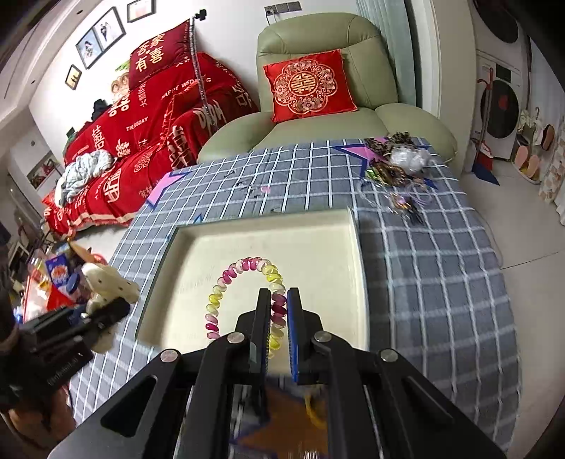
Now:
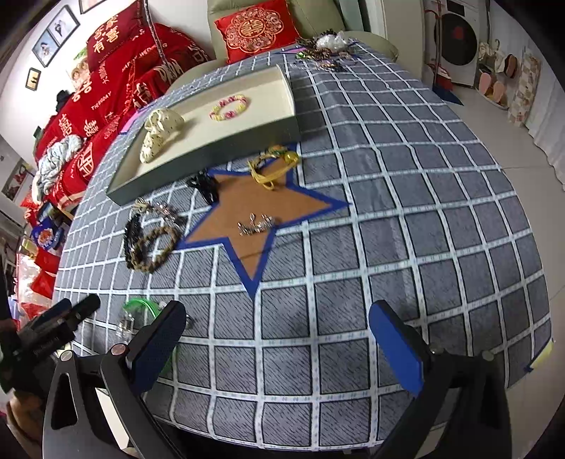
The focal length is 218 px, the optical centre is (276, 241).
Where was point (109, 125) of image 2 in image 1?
[141, 155]
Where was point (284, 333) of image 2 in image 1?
out of view
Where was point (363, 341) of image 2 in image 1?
out of view
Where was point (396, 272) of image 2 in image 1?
out of view
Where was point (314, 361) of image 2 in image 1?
out of view
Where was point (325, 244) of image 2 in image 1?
out of view
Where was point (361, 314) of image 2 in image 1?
out of view
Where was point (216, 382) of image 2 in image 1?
out of view
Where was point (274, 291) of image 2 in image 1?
out of view
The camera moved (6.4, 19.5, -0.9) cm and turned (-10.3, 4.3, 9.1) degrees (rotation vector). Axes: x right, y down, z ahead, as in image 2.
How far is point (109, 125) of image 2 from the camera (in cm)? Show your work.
Match in image 1: (141, 155)
Lens distortion: too large to triangulate
Depth ≈ 99.1 cm
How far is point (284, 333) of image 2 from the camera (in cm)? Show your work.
Match in image 1: out of view, so can't triangulate
Depth ≈ 14.1 cm
